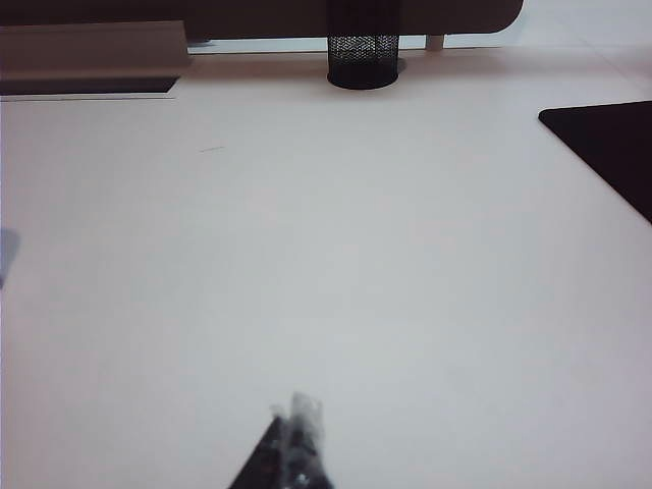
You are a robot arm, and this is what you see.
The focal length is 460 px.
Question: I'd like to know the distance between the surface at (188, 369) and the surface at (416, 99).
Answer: 379 millimeters

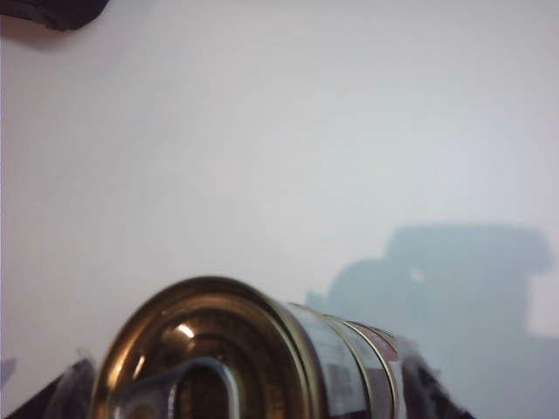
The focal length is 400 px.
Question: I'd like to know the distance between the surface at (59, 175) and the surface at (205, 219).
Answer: 192 millimeters

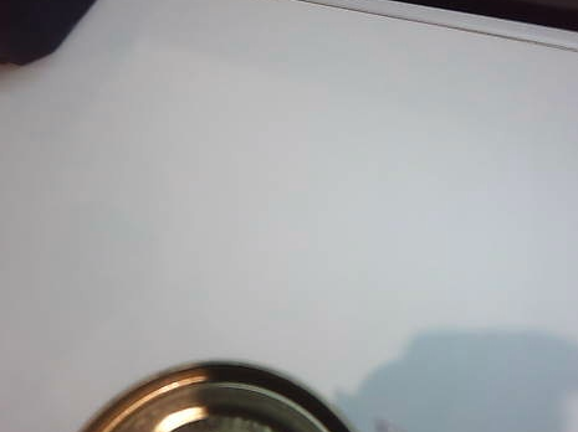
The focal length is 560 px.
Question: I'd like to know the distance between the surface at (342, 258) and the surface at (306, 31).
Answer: 194 millimeters

